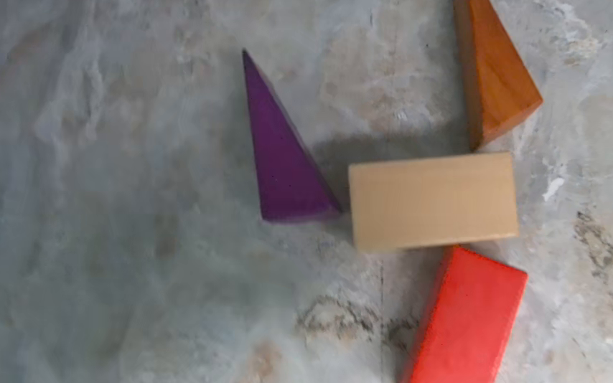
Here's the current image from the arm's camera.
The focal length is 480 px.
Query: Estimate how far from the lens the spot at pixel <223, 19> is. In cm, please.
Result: 21.5 centimeters
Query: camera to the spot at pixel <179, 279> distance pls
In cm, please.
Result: 20.8 centimeters
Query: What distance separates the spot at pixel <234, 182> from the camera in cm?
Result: 20.8 centimeters
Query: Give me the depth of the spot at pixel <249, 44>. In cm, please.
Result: 21.2 centimeters
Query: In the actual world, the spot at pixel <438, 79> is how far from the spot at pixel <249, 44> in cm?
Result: 7.9 centimeters
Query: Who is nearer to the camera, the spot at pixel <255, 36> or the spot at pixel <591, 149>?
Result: The spot at pixel <591, 149>
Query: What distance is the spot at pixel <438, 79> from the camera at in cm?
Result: 19.7 centimeters
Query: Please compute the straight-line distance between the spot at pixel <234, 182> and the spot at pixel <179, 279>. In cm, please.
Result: 4.2 centimeters
